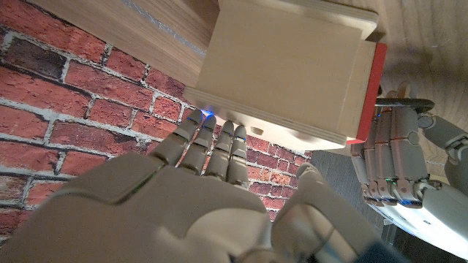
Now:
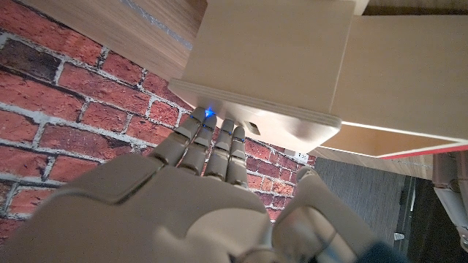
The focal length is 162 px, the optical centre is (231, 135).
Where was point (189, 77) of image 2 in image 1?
[203, 90]
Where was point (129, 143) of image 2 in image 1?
[135, 138]
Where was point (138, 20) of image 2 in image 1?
[146, 24]
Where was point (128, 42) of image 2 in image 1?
[134, 42]
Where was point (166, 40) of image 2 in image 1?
[172, 42]
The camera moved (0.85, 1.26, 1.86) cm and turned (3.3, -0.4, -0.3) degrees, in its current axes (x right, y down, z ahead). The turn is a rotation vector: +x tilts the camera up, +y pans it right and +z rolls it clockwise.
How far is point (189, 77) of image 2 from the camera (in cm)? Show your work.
Same point in image 1: (203, 90)
Lens distortion: small, but non-square pixels can throw off triangulation
Depth by eye ≈ 12.5 cm
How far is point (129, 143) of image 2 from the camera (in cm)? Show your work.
Same point in image 1: (135, 138)
Lens distortion: small
Corrected for the turn = (135, 138) rotated by (-3.3, 0.4, 0.3) degrees = (136, 147)
Disparity in x = 136 - 129 = 7 px, too small to triangulate
Depth by eye ≈ 47.9 cm
